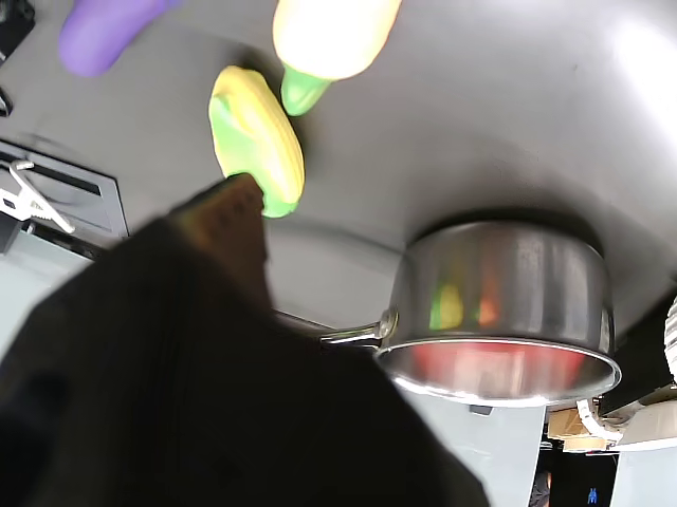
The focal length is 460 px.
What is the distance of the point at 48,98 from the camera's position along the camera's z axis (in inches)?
11.14

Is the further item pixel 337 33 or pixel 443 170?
pixel 443 170

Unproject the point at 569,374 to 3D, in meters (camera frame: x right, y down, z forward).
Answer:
(0.229, 0.112, 0.370)

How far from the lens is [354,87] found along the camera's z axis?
238 millimetres

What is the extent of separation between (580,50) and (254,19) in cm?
16.4

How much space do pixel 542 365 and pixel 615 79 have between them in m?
0.31

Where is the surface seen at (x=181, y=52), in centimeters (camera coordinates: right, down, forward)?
(-8.5, -11.9, 23.3)

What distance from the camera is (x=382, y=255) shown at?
40.2cm

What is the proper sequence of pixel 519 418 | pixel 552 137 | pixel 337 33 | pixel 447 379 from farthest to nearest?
pixel 519 418
pixel 447 379
pixel 552 137
pixel 337 33

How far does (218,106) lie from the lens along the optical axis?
233mm

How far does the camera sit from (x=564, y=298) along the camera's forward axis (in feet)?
0.85

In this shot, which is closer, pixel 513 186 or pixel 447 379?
pixel 513 186

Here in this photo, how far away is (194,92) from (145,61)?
39 millimetres

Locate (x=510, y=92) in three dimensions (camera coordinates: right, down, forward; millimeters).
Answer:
(96, -86, 211)

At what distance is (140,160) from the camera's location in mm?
345

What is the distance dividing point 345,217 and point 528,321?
168 millimetres

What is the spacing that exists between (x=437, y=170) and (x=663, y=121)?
157 millimetres

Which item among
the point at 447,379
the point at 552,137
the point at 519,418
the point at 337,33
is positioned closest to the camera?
the point at 337,33

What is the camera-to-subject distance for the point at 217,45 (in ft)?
0.74

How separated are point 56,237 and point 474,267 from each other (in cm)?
60.8

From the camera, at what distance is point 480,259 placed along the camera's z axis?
28.8 centimetres

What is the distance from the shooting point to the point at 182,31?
0.22 metres

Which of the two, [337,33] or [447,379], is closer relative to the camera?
[337,33]
